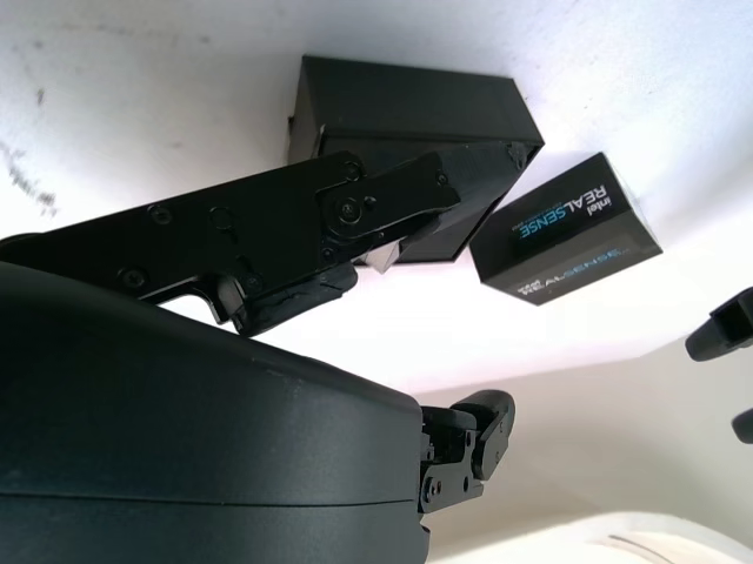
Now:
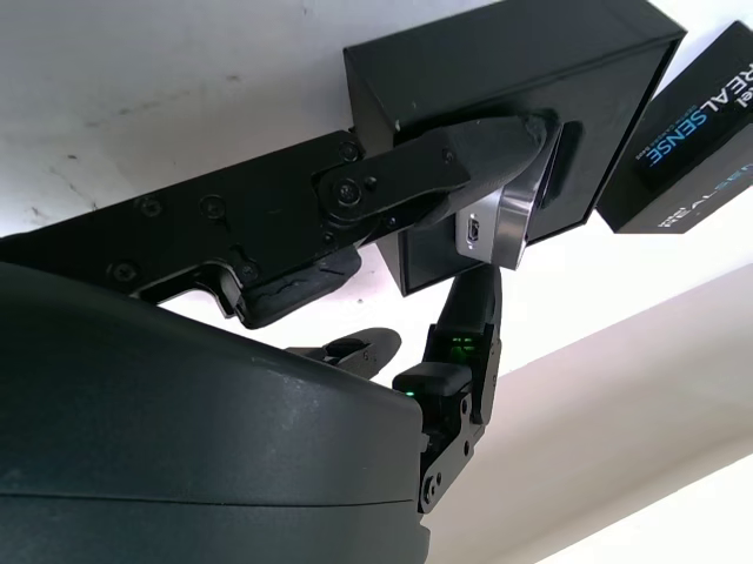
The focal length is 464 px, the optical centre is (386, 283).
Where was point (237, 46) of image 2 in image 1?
[216, 18]
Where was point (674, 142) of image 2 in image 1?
[540, 225]
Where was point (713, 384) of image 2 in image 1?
[546, 460]
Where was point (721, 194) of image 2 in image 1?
[569, 281]
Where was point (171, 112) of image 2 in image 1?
[141, 46]
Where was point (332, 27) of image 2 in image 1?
[297, 35]
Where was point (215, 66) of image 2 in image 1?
[193, 26]
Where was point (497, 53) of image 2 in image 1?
[414, 102]
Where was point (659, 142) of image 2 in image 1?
[530, 222]
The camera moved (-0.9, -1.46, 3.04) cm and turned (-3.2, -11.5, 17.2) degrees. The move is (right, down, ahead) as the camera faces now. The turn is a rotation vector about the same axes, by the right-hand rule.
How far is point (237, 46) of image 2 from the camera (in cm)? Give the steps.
Match in image 1: (216, 18)
Lens distortion: small
Without the rotation = (216, 18) rotated by (3.2, 11.5, -17.2) degrees = (241, 49)
Shift in x = 241 − 237 = 4 px, too small to triangulate
Estimated depth ≈ 11.4 cm
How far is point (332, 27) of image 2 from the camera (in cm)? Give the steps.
Match in image 1: (297, 35)
Lens distortion: small
Without the rotation = (297, 35) rotated by (3.2, 11.5, -17.2) degrees = (316, 34)
Shift in x = 316 − 332 = -16 px
Pixels from centre = 316 − 386 = -70 px
Depth = (focal length × move right − pixels from centre × move ahead) / shift = (464 × (-0.9) − (-70) × 3.04) / (-16) = (-417.6 − (-212.8)) / (-16) = -204.8 / (-16) = 12.8 cm
